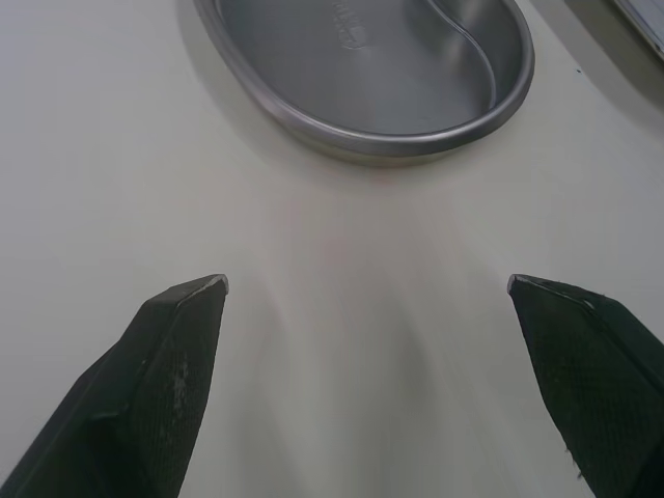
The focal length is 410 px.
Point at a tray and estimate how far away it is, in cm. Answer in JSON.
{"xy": [384, 78], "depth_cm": 16.5}
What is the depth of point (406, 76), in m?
0.17
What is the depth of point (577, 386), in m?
0.07
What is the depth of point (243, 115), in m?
0.15
